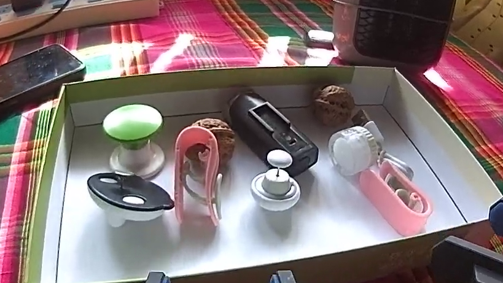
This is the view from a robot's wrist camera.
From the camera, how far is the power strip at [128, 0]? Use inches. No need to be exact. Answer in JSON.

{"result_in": 15}

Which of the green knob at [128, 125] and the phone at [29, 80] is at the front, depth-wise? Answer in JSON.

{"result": "green knob"}

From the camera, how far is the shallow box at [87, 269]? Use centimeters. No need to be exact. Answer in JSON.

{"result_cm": 17}

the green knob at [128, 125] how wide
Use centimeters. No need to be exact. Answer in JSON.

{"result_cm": 3}

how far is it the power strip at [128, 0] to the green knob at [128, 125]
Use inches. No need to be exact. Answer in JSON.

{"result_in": 10}

